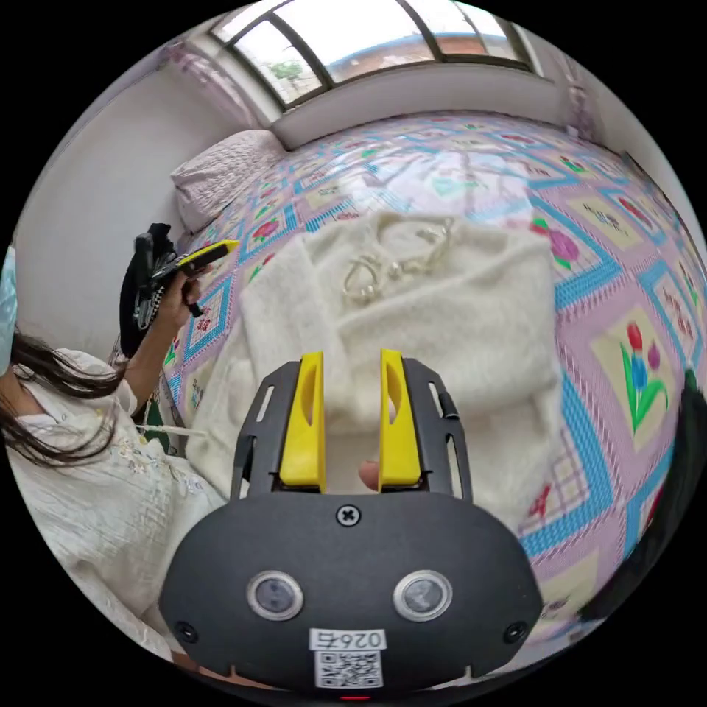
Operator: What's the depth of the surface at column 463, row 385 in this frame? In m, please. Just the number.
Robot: 0.170
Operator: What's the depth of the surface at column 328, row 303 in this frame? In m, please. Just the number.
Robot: 0.294
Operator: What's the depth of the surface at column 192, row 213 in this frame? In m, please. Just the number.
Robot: 1.072
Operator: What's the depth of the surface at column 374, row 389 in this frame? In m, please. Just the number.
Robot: 0.212
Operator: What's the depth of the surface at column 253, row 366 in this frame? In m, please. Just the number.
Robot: 0.279
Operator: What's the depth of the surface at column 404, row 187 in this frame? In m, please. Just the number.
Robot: 0.388
